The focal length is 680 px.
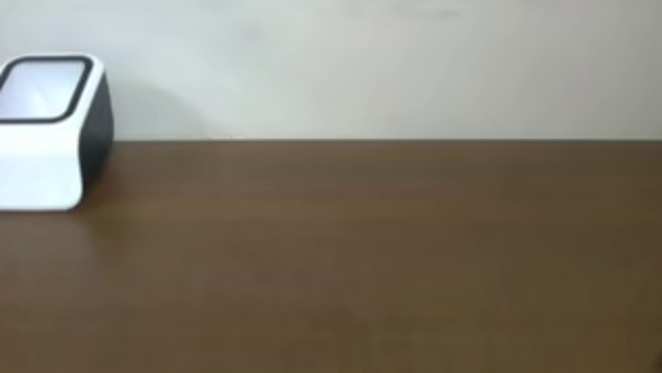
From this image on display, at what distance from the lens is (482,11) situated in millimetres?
580

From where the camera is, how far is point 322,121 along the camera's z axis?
62.9 centimetres

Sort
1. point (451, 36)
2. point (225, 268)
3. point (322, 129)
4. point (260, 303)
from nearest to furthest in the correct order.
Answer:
point (260, 303) → point (225, 268) → point (451, 36) → point (322, 129)

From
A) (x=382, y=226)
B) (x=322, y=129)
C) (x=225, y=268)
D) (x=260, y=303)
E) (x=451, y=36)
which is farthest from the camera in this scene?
(x=322, y=129)

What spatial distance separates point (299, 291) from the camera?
41.9 centimetres

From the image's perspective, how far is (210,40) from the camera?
0.598 meters

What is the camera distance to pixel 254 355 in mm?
365

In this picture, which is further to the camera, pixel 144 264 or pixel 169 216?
pixel 169 216

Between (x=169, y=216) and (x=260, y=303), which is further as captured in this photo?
(x=169, y=216)

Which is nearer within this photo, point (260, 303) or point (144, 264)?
point (260, 303)

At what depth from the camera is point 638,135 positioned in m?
0.627

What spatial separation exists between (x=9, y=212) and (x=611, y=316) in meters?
0.432

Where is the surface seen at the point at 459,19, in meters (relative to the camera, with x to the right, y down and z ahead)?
(0.110, -0.142, 0.583)

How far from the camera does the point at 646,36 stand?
23.04 inches

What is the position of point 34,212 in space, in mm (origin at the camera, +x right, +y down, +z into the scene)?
(-227, 20, 513)

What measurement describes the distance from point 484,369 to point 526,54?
1.098ft

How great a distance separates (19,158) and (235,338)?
23.9 cm

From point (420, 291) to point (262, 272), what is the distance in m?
0.102

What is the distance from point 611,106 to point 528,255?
23.7 centimetres

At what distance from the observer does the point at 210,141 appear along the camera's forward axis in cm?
63.5

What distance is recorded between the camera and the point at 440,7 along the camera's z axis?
0.579 m

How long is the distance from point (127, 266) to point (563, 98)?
40.6 cm

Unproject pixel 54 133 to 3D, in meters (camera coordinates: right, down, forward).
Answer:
(-0.204, -0.039, 0.497)
